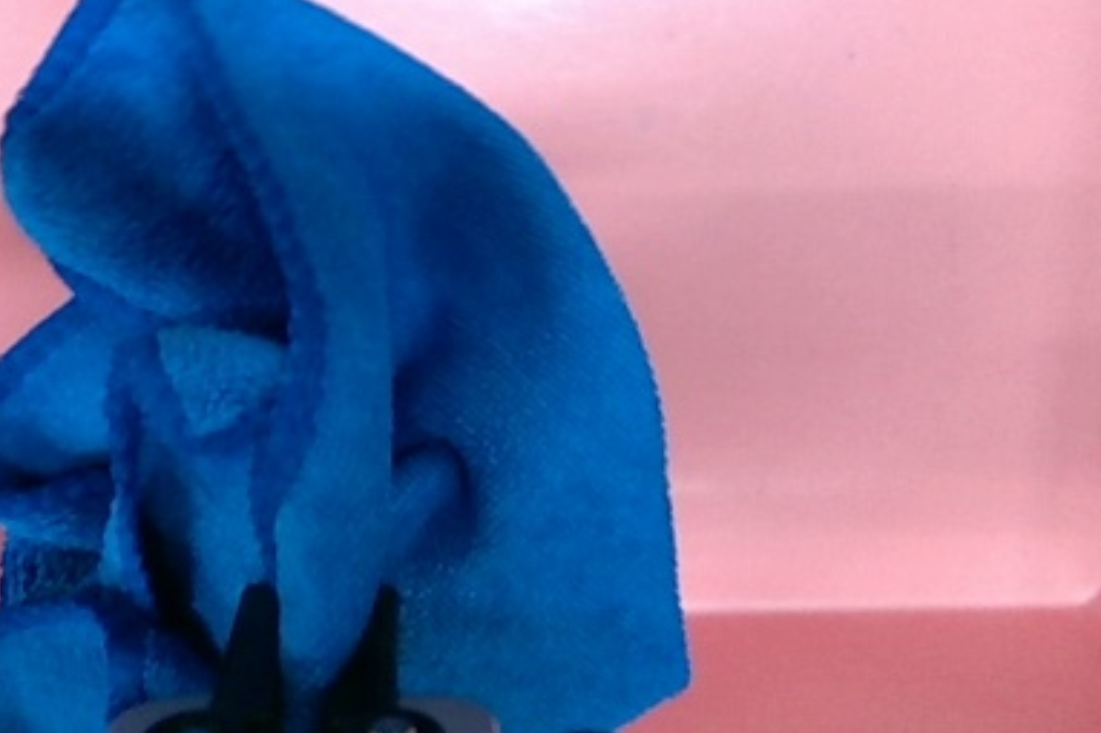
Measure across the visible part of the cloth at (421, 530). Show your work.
Real span ≈ 12.5 cm
Endpoints: (36, 331), (685, 666)
Span in pixels = √((685 − 36)² + (666 − 331)²) = 730 px
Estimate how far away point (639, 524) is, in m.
0.19
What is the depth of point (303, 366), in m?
0.16
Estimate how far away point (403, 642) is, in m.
0.17
